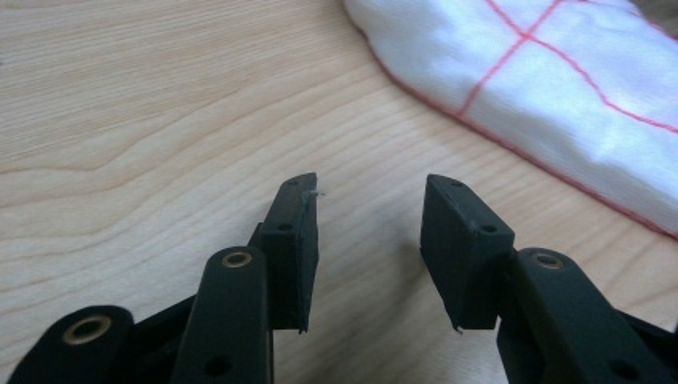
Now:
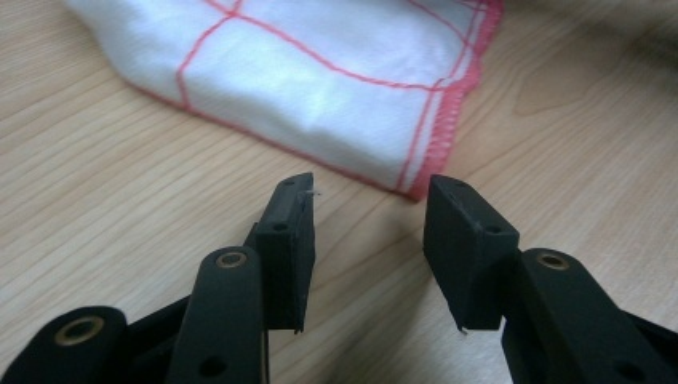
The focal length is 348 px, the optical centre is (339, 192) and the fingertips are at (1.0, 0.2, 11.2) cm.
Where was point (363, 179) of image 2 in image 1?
[635, 217]
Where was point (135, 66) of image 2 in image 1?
[428, 70]
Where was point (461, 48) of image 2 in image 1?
out of view
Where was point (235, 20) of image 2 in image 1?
[531, 42]
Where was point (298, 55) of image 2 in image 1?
[587, 86]
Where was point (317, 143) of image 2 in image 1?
[603, 174]
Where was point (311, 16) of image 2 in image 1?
[606, 50]
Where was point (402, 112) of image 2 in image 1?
out of view
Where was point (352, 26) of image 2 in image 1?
[639, 65]
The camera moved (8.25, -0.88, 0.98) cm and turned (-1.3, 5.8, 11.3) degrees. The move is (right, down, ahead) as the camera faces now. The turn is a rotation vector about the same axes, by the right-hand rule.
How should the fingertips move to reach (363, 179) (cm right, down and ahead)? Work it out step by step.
Same point in image 1: (635, 217)
Lens distortion: small
With the camera's turn undone = (635, 217) rotated by (1.3, -5.8, -11.3) degrees = (578, 157)
Shift in x = 578 - 363 = 215 px
Pixels from centre = 578 - 339 = 239 px
Depth = (focal length * move right - pixels from centre * move ahead) / shift = (348 * 8.25 - 239 * 0.98) / 215 = (2871 - 234.22) / 215 = 2636.78 / 215 = 12.3 cm
Right of the camera = (x - centre x) * depth / focal length = (363 - 339) * 12.3 / 348 = 0.8 cm
Down from the camera = (y - centre y) * depth / focal length = (179 - 192) * 12.3 / 348 = -0.5 cm
Offset = (right, down, depth) - fingertips = (0.8, -0.5, 12.3) - (1.0, 0.2, 11.2) = (-0.2, -0.7, 1.1) cm
If I closed now, would that point be between the fingertips? maybe
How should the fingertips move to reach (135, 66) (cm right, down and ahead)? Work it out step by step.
Same point in image 1: (428, 70)
Lens distortion: small
With the camera's turn undone = (428, 70) rotated by (1.3, -5.8, -11.3) degrees = (366, 52)
Shift in x = 366 - 135 = 231 px
Pixels from centre = 366 - 339 = 27 px
Depth = (focal length * move right - pixels from centre * move ahead) / shift = (348 * 8.25 - 27 * 0.98) / 231 = (2871 - 26.46) / 231 = 2844.54 / 231 = 12.3 cm
Right of the camera = (x - centre x) * depth / focal length = (135 - 339) * 12.3 / 348 = -7.2 cm
Down from the camera = (y - centre y) * depth / focal length = (66 - 192) * 12.3 / 348 = -4.5 cm
Offset = (right, down, depth) - fingertips = (-7.2, -4.5, 12.3) - (1.0, 0.2, 11.2) = (-8.2, -4.7, 1.1) cm
If I closed now, would that point be between the fingertips? no
